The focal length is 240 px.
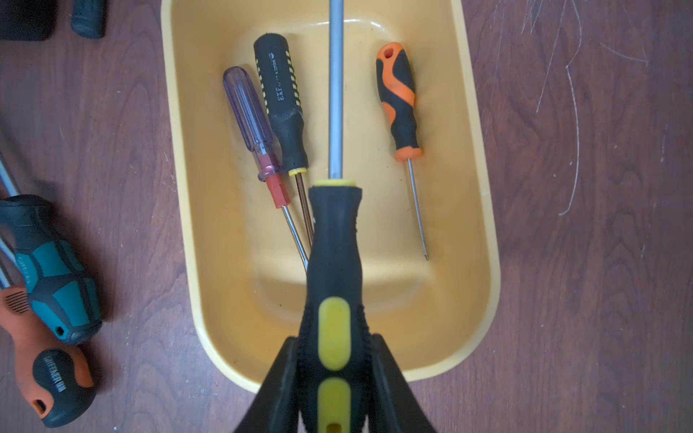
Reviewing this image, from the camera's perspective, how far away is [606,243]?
0.20m

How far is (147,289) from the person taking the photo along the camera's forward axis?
19.0cm

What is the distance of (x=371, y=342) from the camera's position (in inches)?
2.76

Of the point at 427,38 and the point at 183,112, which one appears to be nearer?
the point at 183,112

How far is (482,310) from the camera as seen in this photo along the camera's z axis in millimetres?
130

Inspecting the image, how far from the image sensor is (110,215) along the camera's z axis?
19.1cm

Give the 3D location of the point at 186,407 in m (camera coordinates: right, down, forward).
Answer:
(-0.115, 0.141, 0.188)

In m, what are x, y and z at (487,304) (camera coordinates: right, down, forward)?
(0.080, 0.045, 0.128)

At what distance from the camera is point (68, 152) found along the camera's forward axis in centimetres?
19.1

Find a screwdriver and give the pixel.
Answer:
(333,239)

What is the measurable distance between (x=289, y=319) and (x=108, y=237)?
15.5 cm

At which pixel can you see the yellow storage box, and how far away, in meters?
(483,225), 0.129 meters

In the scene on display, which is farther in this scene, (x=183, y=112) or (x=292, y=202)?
(x=292, y=202)

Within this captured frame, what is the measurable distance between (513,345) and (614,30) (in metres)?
0.26

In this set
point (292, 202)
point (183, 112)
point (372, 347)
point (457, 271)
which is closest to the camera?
point (372, 347)

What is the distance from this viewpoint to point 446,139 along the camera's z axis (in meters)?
0.15

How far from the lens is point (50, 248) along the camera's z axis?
0.560 feet

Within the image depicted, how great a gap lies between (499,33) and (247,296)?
0.911 feet

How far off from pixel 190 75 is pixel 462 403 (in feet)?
0.95
